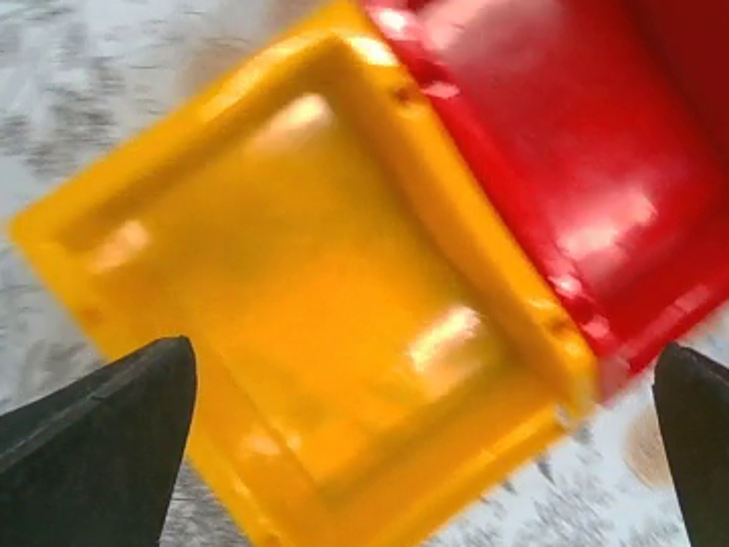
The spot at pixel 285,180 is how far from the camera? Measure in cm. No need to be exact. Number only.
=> 31
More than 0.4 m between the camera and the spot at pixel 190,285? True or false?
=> False.
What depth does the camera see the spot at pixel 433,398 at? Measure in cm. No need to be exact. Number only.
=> 33
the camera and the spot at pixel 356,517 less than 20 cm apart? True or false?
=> False.
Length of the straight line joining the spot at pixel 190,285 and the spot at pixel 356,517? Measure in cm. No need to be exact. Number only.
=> 11
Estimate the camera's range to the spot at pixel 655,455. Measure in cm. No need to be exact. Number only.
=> 34
